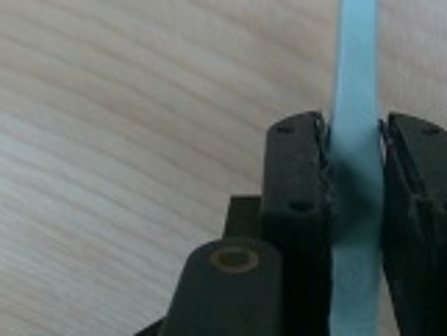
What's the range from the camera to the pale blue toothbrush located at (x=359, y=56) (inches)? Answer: 3.8
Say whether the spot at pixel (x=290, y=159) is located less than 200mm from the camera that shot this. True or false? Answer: true
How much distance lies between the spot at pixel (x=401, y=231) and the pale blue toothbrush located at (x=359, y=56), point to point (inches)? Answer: 1.1
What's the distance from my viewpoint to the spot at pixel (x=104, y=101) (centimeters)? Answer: 14.4
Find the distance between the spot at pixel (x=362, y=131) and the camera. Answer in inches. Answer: 3.8
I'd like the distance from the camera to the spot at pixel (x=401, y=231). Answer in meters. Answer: 0.087
